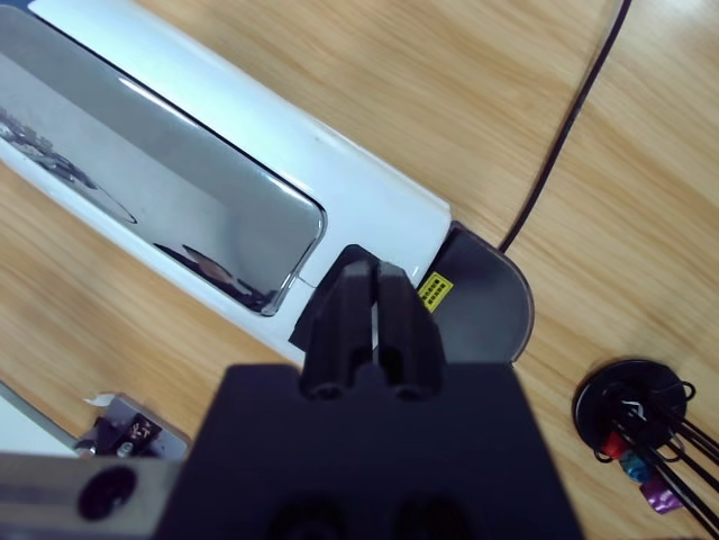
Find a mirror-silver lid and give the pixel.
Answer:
(147, 191)

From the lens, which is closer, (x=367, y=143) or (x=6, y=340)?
(x=367, y=143)

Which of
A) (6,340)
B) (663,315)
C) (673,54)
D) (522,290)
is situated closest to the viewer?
(522,290)

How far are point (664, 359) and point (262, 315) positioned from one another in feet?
1.325

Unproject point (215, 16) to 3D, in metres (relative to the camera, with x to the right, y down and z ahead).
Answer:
(-0.147, -0.258, 0.313)

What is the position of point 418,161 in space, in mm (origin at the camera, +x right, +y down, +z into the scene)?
(48, -120, 321)

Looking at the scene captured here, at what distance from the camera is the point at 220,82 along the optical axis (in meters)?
0.126

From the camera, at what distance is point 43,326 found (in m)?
0.402

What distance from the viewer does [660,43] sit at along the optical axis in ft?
0.917

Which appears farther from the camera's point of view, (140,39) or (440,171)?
(440,171)

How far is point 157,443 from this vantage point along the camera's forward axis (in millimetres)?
404

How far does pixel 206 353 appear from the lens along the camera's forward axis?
38.6 cm

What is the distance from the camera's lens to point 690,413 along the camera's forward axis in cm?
34.3

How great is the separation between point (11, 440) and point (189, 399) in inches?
12.03

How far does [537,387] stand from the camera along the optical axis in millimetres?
354

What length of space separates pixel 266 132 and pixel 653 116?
0.351 m

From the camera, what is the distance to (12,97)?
4.86 inches

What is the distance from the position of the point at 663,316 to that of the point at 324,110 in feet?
1.279
